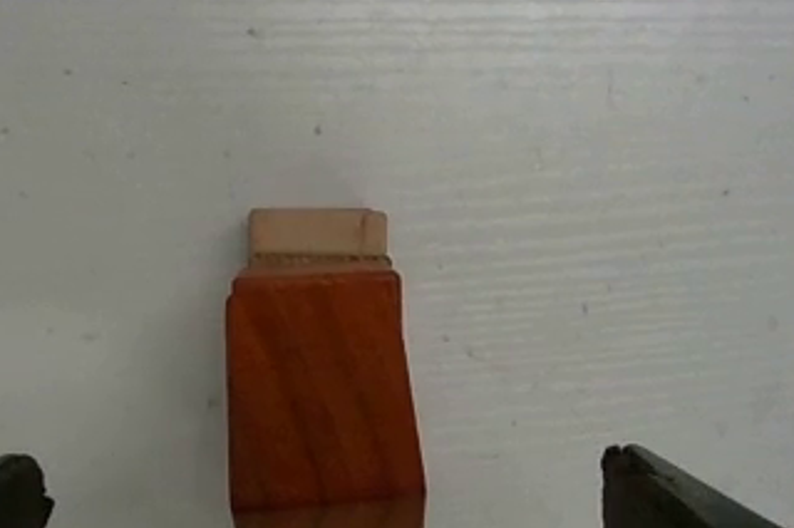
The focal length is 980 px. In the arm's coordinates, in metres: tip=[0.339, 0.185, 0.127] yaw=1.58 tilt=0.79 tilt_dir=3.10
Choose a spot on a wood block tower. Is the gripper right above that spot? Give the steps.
Wood block tower: pixel (323, 447)
Going straight down, the gripper lands at: (319, 452)
Error right in the picture: about 0.001 m
Error up in the picture: about 0.001 m
Picture right, in the arm's axes = (cos(yaw), sin(yaw)) = (cos(1.58), sin(1.58)) = (-0.009, 1.000)
Picture up, in the arm's axes = (-sin(yaw), cos(yaw)) = (-1.000, -0.009)
Move = error right * picture right + error up * picture up = 0.001 * (-0.009, 1.000) + 0.001 * (-1.000, -0.009) = (-0.001, 0.001) m
Target = tip + move = (0.339, 0.185) + (-0.001, 0.001) = (0.338, 0.186) m
Length of the move = sqrt((-0.001)^2 + 0.001^2) = 0.001 m
Lined up (within 0.02 m)? 0.001 < 0.02, so yes
